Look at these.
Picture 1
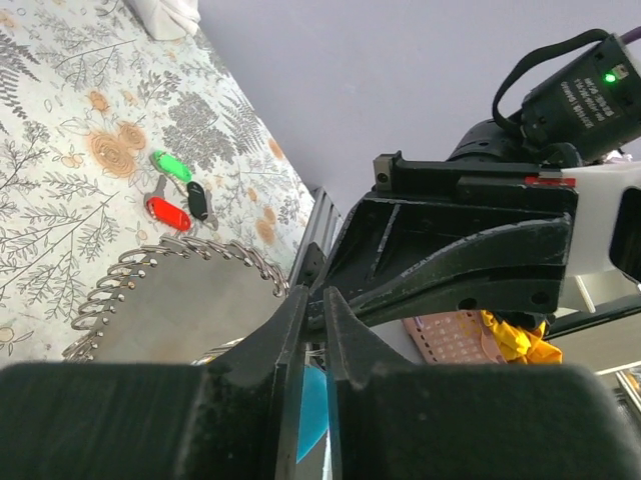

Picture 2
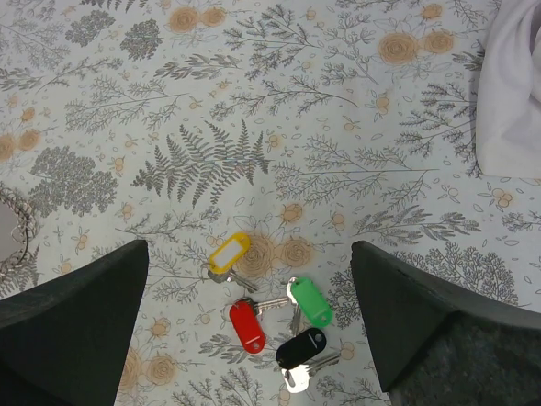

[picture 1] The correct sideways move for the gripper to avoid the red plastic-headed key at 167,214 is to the right.
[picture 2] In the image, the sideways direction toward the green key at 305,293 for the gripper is right.
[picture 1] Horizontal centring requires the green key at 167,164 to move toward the right.
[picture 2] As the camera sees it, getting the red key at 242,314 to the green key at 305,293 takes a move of 58 millimeters to the right, 21 millimeters up and 6 millimeters back.
